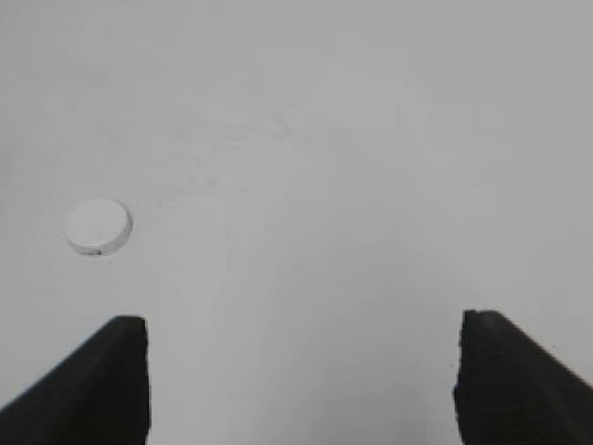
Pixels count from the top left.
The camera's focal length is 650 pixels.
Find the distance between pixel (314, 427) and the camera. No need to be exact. 34 cm
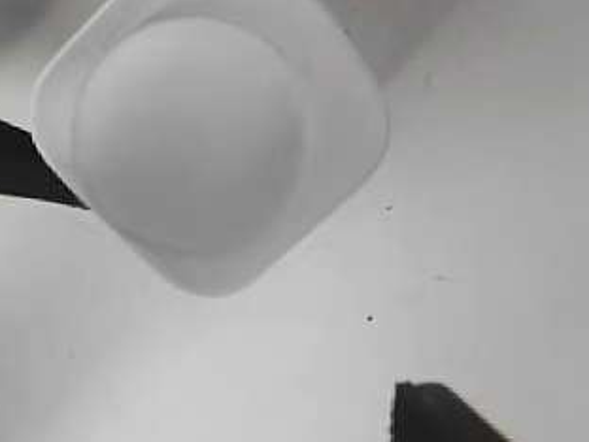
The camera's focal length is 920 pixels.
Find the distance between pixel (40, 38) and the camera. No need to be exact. 26 cm
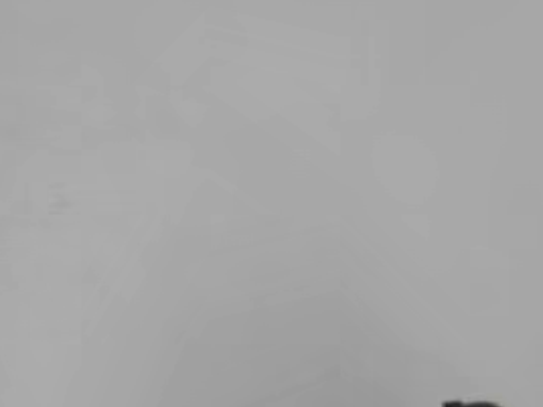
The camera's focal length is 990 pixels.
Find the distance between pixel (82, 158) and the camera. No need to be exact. 45 cm
